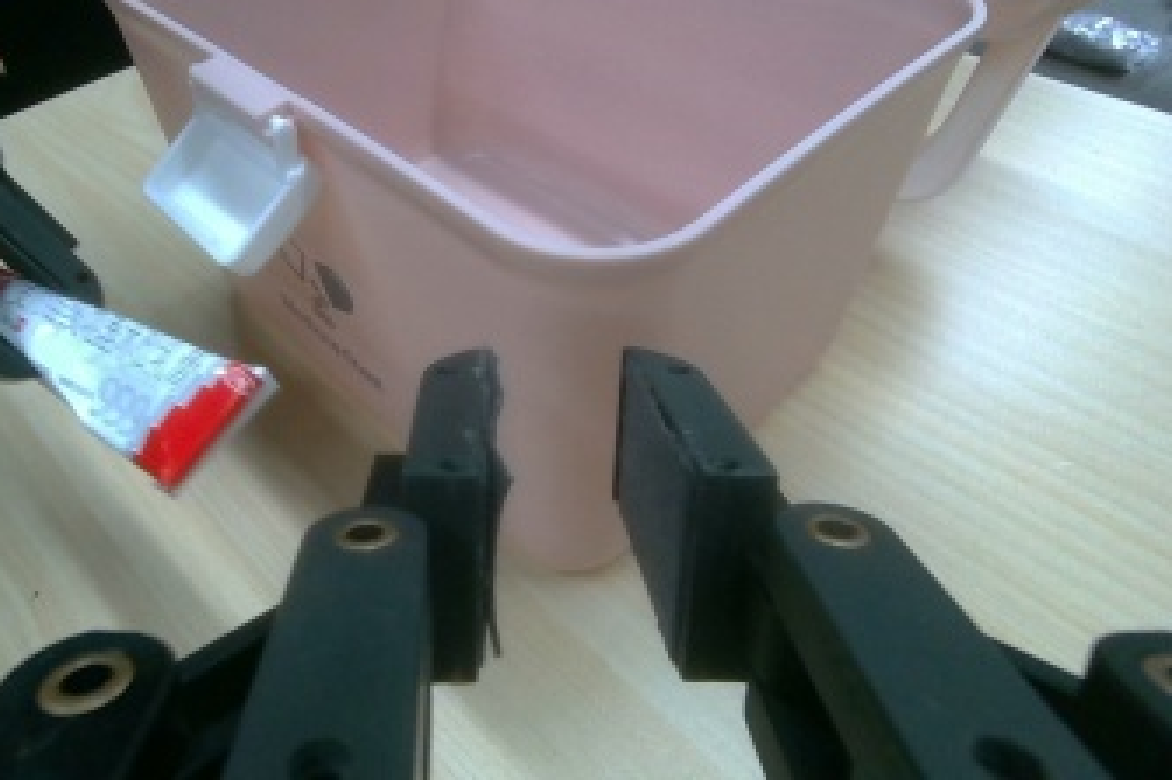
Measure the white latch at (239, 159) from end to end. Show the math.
Actual size: about 4.1 cm
Endpoints: (198, 242), (275, 89)
Size in pixels = sqrt((275 - 198)^2 + (242 - 89)^2) = 171 px
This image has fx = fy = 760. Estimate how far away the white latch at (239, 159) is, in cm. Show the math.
Depth = focal length * actual size / size in pixels = 760 * 4.1 / 171 = 18.2 cm
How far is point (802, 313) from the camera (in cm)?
21.5
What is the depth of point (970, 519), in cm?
23.4
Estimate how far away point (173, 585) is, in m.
0.231
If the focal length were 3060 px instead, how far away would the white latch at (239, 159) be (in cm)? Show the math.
Depth = focal length * actual size / size in pixels = 3060 * 4.1 / 171 = 73.4 cm
